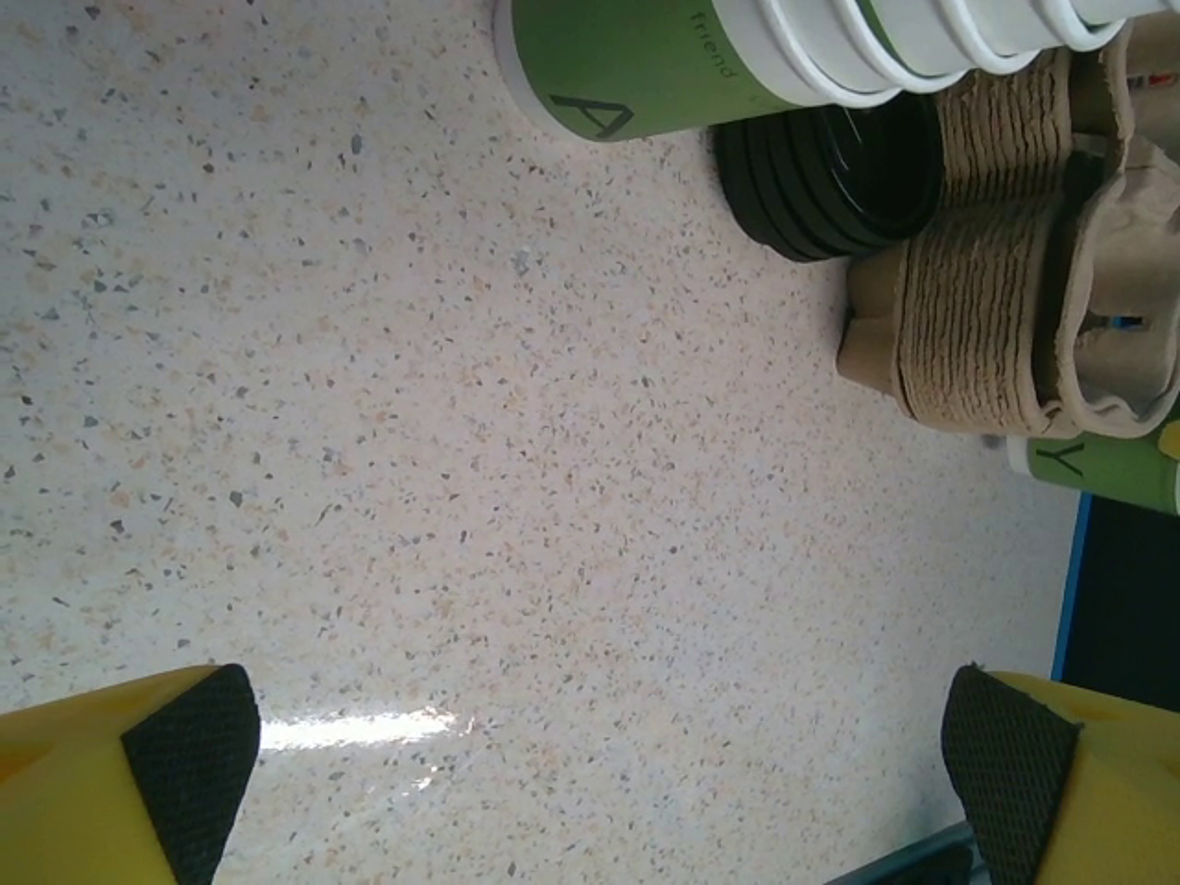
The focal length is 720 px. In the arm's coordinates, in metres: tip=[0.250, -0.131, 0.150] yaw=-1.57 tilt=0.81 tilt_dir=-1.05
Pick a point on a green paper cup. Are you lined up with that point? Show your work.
Green paper cup: at (1132, 471)
Where the gripper would land if lowered vertically: (262, 525)
Offset right in the picture ≈ 0.446 m
Offset up in the picture ≈ -0.018 m (as if seen from straight overhead; perspective puts the point's pixel above the landing spot)
Picture right, in the arm's axes = (cos(yaw), sin(yaw)) = (cos(-1.57), sin(-1.57)) = (0.001, -1.000)
Picture up, in the arm's axes = (-sin(yaw), cos(yaw)) = (1.000, 0.001)
Move = offset right × picture right + offset up × picture up = 0.446 × (0.001, -1.000) + (-0.018) × (1.000, 0.001) = (-0.018, -0.446) m
Target = tip + move = (0.250, -0.131) + (-0.018, -0.446) = (0.232, -0.577) m
Length of the move = √((-0.018)² + (-0.446)²) = 0.446 m
Lined up (within 0.02 m)? 0.446 ≥ 0.02, so no
